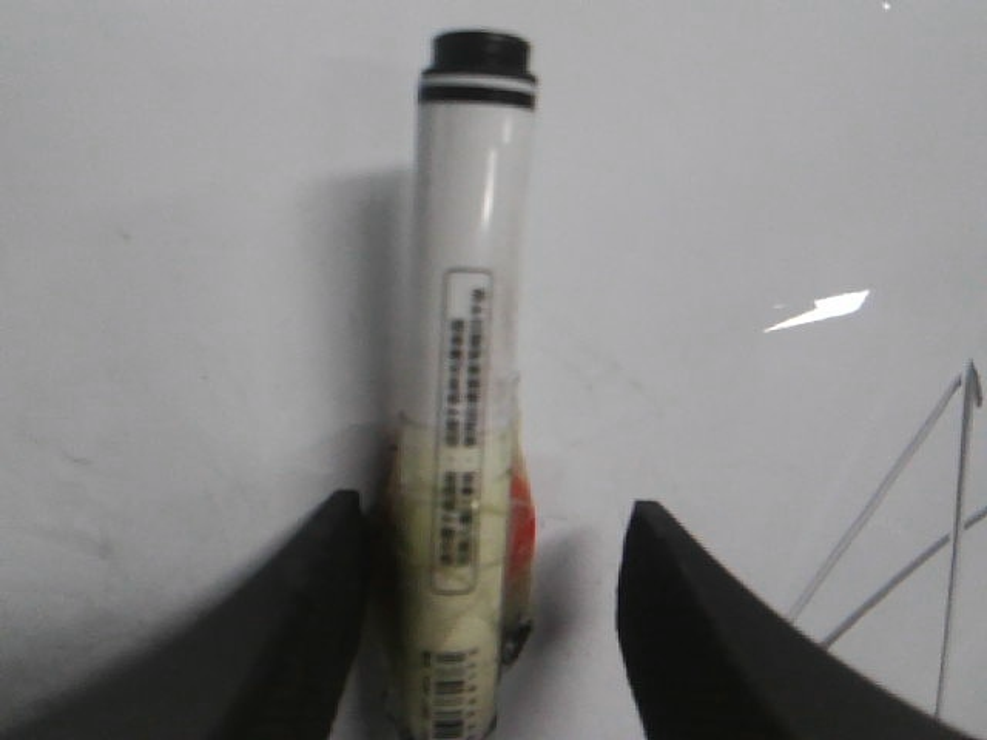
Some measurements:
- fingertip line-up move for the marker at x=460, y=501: left 0.4cm and up 2.1cm
